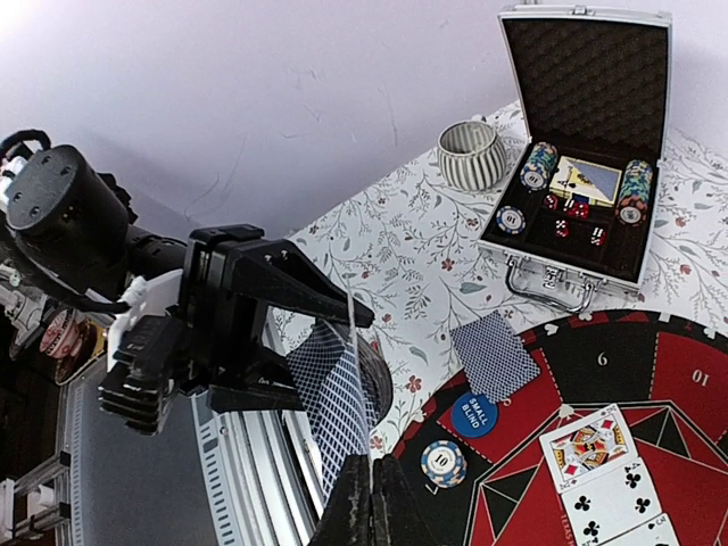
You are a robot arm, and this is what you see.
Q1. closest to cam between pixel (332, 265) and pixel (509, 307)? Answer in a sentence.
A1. In the comparison between pixel (332, 265) and pixel (509, 307), the closer to the camera is pixel (509, 307).

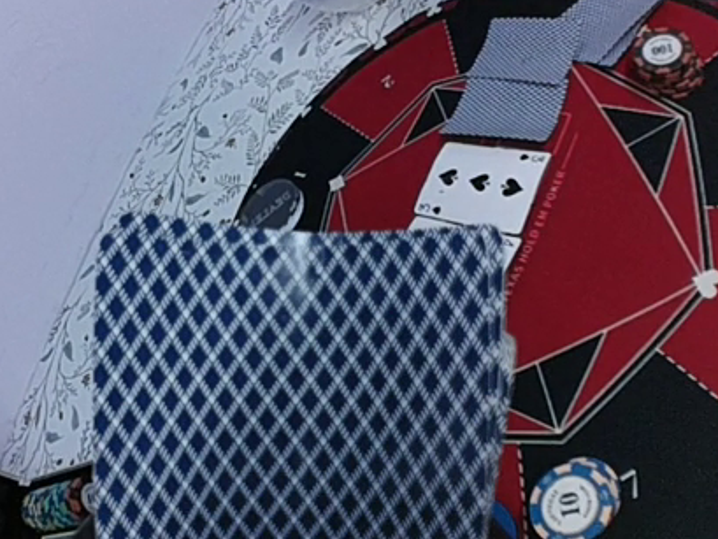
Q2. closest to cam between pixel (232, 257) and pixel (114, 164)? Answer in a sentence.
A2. In the comparison between pixel (232, 257) and pixel (114, 164), the closer to the camera is pixel (232, 257).

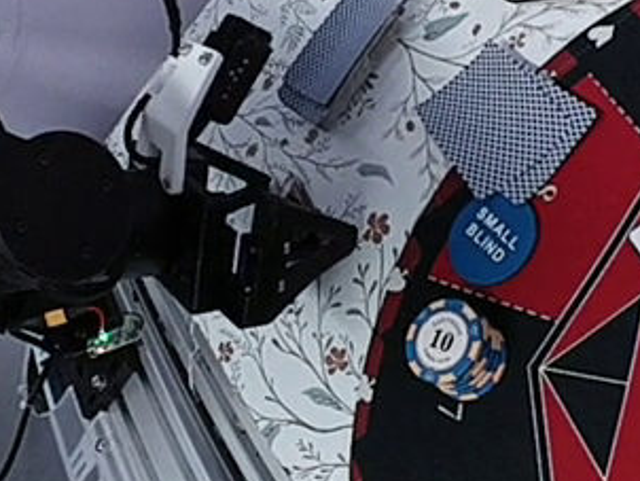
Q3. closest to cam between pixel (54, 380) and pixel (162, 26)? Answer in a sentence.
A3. In the comparison between pixel (54, 380) and pixel (162, 26), the closer to the camera is pixel (54, 380).

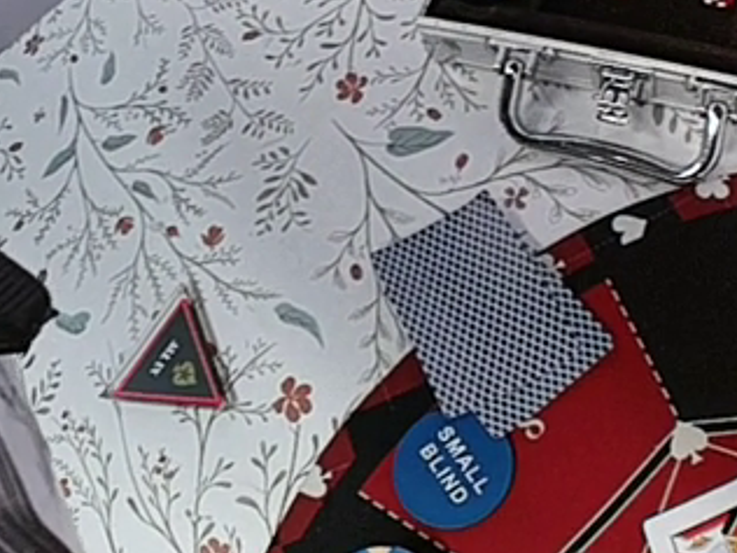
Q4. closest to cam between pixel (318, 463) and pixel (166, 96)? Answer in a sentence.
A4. In the comparison between pixel (318, 463) and pixel (166, 96), the closer to the camera is pixel (318, 463).

